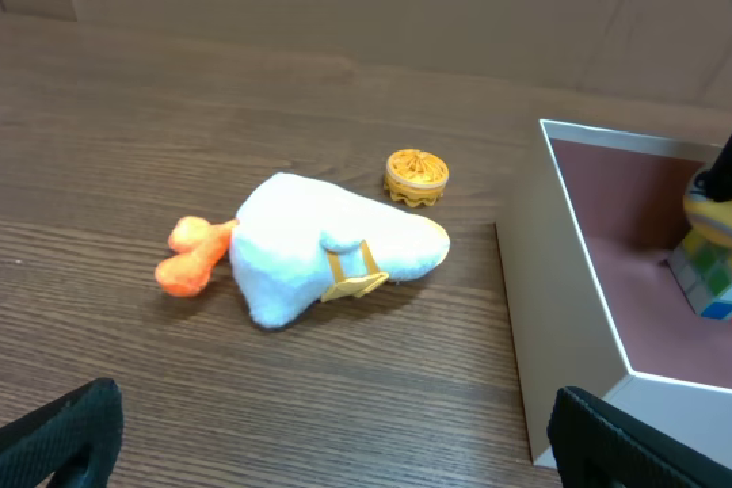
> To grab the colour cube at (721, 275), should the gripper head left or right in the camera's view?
right
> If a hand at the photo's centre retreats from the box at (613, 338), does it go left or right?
left
